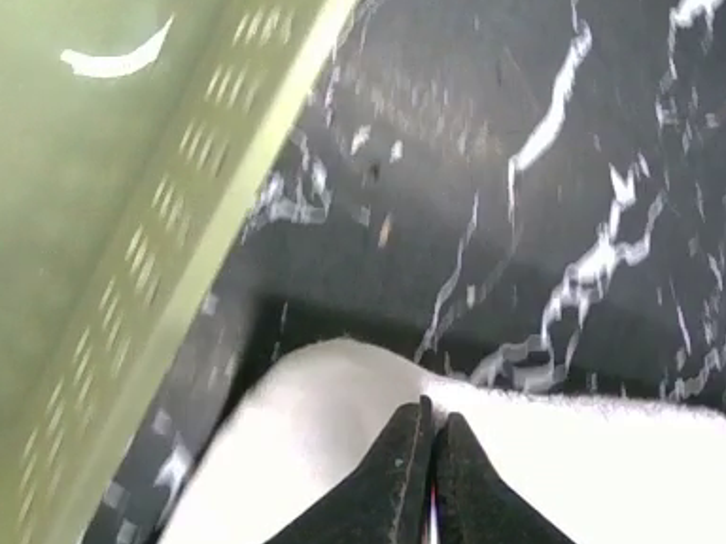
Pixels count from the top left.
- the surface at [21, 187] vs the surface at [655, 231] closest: The surface at [21, 187].
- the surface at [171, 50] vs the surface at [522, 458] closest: The surface at [171, 50].
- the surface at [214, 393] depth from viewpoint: 24.7cm.
